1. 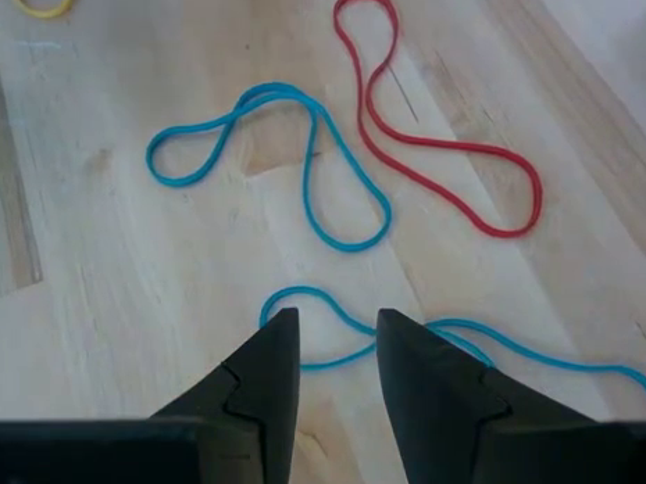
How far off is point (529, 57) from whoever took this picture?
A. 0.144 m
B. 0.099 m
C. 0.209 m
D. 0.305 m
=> C. 0.209 m
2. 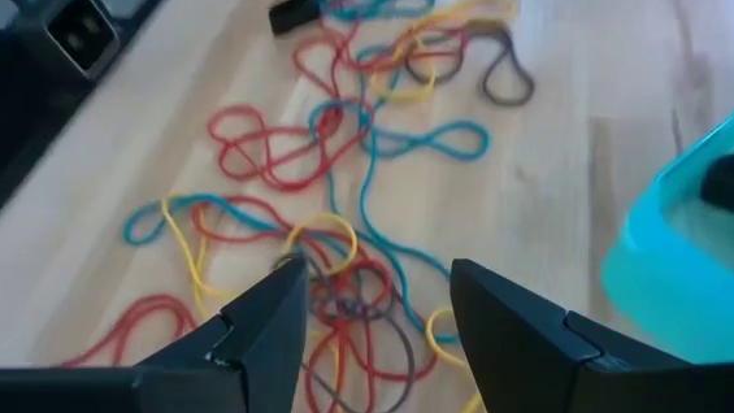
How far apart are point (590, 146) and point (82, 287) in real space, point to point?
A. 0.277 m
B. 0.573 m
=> A. 0.277 m
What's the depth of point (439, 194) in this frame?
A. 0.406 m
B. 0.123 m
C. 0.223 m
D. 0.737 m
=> C. 0.223 m
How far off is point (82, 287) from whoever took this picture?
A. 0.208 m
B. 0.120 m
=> A. 0.208 m
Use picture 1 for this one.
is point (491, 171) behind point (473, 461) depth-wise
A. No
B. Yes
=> B. Yes
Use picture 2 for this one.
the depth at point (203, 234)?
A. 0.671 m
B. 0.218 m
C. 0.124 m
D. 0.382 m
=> B. 0.218 m
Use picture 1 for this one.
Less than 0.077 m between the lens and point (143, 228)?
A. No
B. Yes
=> A. No
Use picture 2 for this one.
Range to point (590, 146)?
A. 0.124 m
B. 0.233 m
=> B. 0.233 m
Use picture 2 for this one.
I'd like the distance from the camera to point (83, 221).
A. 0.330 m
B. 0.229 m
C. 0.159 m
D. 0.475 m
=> B. 0.229 m
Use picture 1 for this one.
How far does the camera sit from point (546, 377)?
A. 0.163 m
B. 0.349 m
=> A. 0.163 m
